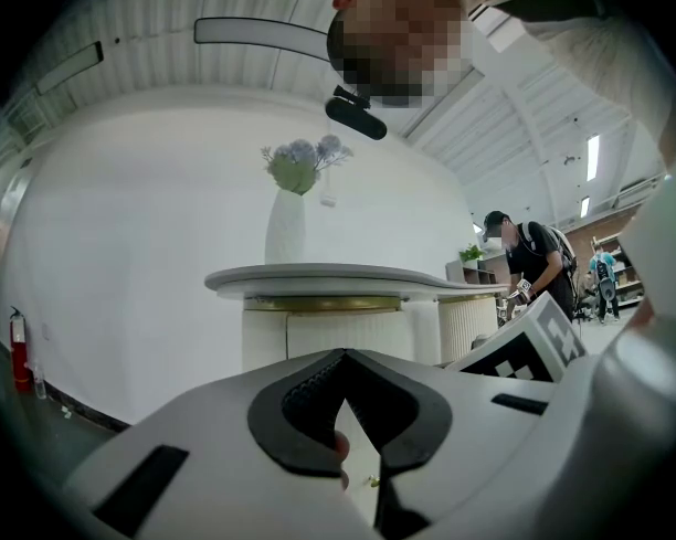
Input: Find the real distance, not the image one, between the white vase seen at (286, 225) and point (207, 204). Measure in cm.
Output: About 71.3 centimetres.
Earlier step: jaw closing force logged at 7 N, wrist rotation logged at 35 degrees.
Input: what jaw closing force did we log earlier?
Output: 7 N
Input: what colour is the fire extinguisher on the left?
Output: Red
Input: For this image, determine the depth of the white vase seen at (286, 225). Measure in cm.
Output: About 28.0 centimetres.
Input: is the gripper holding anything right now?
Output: No, nothing visibly gripped
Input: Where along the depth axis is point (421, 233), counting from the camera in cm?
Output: About 121.7 centimetres.
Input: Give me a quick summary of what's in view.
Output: A fisheye view over a gripper's dark jaws shows a table with a vase of flowers, a fire extinguisher by the wall, a person leaning in close at the top, and other people further back in a large indoor space.
